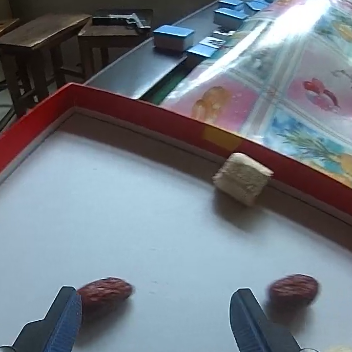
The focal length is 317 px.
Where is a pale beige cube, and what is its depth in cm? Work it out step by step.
Position in the image: (243, 178)
Edge pixels: (222, 165), (262, 190)
Size in the image = √((262 − 222)² + (190 − 165)²) = 47 px
Real size ≈ 2.8 cm
Depth = focal length × real size / size in the image = 317 × 2.8 / 47 = 18.9 cm
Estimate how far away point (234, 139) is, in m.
0.199
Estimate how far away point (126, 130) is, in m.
0.230
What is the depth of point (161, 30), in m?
0.318
